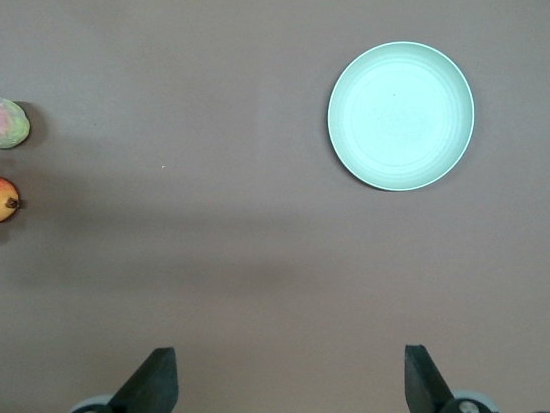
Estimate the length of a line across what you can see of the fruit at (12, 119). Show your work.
Physical size ~ 6.7 cm
Edges: (12, 102), (12, 146)
Size in the image = 146 - 102 = 44 px
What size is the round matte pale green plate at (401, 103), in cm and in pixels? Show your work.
Physical size ~ 22.3 cm
Edges: (401, 42), (401, 190)
Size in the image = 190 - 42 = 148 px
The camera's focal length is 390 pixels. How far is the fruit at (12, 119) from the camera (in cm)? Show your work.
Distance from the camera = focal length * physical size / size in the image = 390 * 6.7 / 44 = 59.4 cm
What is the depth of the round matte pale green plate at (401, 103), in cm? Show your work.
Distance from the camera = focal length * physical size / size in the image = 390 * 22.3 / 148 = 58.8 cm
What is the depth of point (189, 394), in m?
0.679
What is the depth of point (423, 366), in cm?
12.9
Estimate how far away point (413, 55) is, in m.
0.586
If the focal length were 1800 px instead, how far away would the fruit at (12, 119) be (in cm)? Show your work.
Distance from the camera = focal length * physical size / size in the image = 1800 * 6.7 / 44 = 274.1 cm
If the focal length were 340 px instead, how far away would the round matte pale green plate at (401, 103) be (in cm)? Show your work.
Distance from the camera = focal length * physical size / size in the image = 340 * 22.3 / 148 = 51.2 cm
